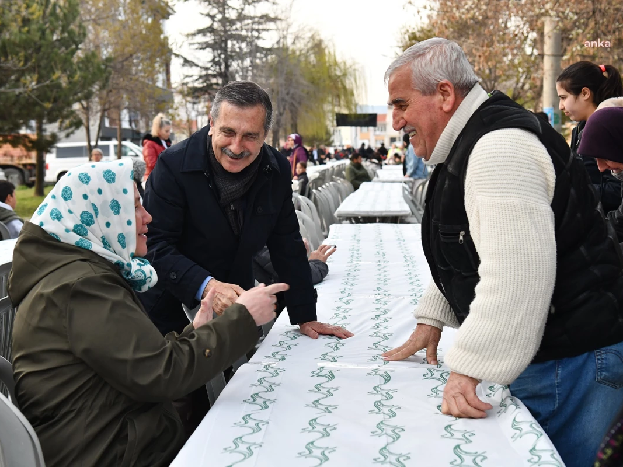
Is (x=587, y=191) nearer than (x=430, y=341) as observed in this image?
Yes

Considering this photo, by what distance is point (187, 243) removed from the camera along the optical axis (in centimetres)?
305

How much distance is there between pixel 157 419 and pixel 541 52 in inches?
588

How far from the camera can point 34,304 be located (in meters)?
1.85

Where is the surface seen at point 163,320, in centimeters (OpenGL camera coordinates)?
(-70, -41, -319)

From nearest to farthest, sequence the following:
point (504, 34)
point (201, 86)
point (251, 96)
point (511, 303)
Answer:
1. point (511, 303)
2. point (251, 96)
3. point (504, 34)
4. point (201, 86)

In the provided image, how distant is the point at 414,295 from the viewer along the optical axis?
3570mm

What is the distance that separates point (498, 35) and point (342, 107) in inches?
1211

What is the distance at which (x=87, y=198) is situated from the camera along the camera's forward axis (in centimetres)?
199

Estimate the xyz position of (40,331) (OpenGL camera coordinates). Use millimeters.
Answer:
(-742, -269, -1837)

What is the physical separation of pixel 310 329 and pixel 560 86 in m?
2.96

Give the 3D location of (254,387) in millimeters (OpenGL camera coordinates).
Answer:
(-180, -489, -2146)

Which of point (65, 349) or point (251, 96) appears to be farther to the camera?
point (251, 96)

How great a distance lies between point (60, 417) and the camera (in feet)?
6.01

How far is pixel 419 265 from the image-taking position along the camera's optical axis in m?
4.47

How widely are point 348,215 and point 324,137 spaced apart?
45345 mm

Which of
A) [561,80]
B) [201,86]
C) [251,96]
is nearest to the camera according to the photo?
[251,96]

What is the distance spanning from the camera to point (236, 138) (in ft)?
9.21

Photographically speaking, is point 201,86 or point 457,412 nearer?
point 457,412

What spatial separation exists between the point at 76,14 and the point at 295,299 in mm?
20593

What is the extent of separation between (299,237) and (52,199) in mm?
1399

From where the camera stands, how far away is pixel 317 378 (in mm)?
2231

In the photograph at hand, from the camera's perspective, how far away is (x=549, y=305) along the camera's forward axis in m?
1.74
